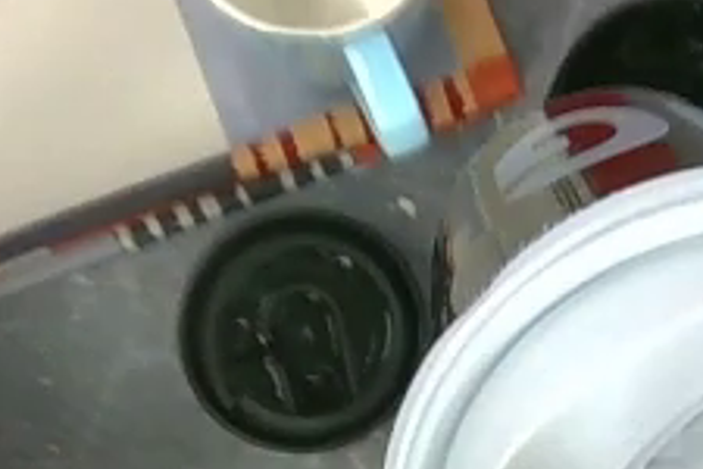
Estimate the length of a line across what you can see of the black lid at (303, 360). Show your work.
Real size ≈ 8.5 cm
Edges: (303, 211), (303, 448)
Size in the image = 448 − 211 = 237 px
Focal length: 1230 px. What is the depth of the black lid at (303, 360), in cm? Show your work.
Depth = focal length × real size / size in the image = 1230 × 8.5 / 237 = 44.1 cm
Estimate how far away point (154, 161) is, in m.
0.473
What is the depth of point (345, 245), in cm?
43.6
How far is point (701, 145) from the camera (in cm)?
21.0
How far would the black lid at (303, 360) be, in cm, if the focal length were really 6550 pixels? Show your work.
Depth = focal length × real size / size in the image = 6550 × 8.5 / 237 = 234.9 cm
